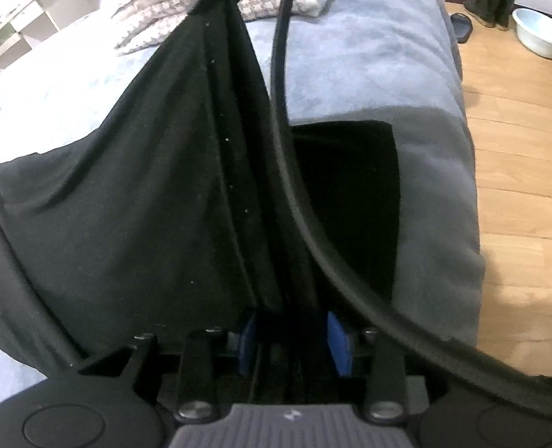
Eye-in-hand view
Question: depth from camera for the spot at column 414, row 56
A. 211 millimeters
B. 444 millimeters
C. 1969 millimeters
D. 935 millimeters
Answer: A

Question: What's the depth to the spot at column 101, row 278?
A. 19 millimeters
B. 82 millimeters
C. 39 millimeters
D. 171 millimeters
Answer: D

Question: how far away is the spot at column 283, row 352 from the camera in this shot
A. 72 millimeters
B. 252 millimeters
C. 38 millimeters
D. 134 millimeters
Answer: D

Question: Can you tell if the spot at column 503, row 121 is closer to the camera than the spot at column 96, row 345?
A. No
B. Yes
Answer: A

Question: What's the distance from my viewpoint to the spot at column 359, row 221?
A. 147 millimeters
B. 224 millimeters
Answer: A

